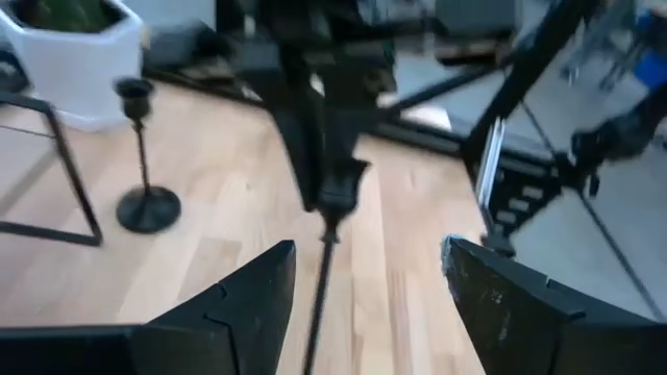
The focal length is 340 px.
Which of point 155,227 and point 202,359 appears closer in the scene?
point 202,359

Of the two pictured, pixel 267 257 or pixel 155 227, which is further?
pixel 155 227

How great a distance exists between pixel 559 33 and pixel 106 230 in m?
0.664

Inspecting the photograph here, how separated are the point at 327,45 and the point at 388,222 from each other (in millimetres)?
372

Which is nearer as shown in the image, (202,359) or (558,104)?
(202,359)

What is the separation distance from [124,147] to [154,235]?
0.517 feet

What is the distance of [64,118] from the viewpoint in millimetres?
443

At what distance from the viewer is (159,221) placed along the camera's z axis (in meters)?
0.393

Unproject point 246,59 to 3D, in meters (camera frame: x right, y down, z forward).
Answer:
(-0.043, -0.064, 0.163)

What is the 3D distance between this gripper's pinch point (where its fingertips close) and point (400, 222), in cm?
41.5

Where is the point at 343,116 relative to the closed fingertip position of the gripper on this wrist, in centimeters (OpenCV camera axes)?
(-0.7, -5.6, 5.6)

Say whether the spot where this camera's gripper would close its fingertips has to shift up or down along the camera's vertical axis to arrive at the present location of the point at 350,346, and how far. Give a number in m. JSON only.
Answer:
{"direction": "down", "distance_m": 0.149}

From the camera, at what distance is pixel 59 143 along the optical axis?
0.843 feet

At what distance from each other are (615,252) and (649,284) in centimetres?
23.2

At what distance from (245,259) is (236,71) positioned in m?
0.281

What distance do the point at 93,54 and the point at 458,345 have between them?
1.790ft

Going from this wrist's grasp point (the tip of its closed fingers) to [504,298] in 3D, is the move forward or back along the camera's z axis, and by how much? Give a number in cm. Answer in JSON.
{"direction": "back", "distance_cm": 3.5}

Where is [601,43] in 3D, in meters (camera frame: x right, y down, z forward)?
(3.337, -1.860, 4.191)

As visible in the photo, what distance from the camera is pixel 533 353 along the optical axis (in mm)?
66

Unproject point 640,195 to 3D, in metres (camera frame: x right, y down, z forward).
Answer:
(2.490, 0.033, 2.731)

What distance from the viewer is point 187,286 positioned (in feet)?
1.173

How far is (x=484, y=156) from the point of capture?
625 millimetres

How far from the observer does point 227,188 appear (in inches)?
18.26

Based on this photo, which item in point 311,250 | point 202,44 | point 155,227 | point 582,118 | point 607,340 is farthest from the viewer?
point 582,118

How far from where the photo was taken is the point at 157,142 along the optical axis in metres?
0.484

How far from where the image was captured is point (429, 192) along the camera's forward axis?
58.4 cm

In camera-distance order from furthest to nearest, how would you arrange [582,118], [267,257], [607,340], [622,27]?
[622,27] → [582,118] → [267,257] → [607,340]
